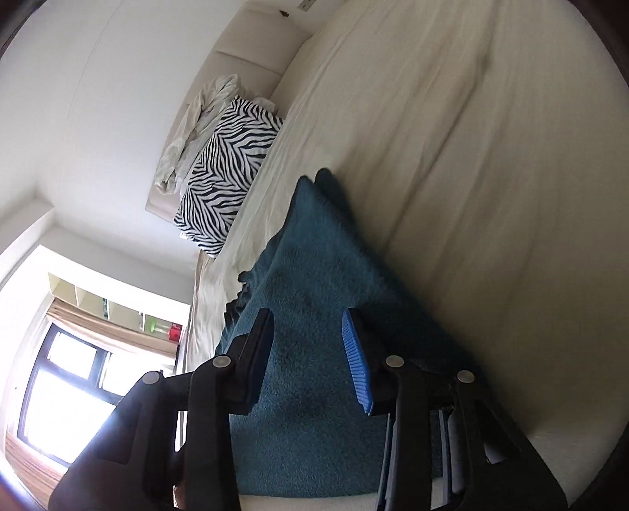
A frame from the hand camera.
Prompt: camera to the point at (173, 96) distance pls
No need to be exact. Say it as you would aloud.
Response: one hundred fifty centimetres

Prompt: From where this photo was taken, how far away is the point at (148, 160)? No need to be exact. Say it as you would aloud.
Response: one hundred seventy-one centimetres

Prompt: What's the camera's distance to the point at (171, 113)? No need to be exact. Say it as you would aloud.
Response: one hundred fifty-seven centimetres

Prompt: Compute the depth of the point at (138, 249) in camera coordinates. No need to be exact. Say it as you would aloud.
Response: two hundred ten centimetres

Prompt: Can you tell how far the point at (464, 235) is from the camera? No need to be exact. Say it as you would aloud.
Response: eleven centimetres

